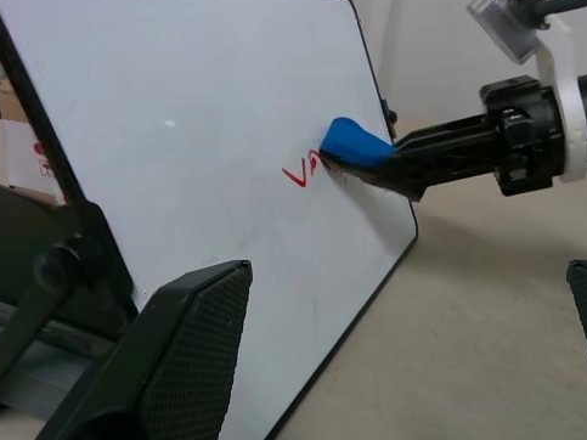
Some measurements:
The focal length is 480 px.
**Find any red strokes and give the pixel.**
(303, 182)

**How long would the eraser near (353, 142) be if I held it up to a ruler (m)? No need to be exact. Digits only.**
0.04

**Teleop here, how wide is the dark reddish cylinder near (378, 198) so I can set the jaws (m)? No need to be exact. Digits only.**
not visible

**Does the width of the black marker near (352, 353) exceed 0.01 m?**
not visible

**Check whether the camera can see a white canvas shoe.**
no

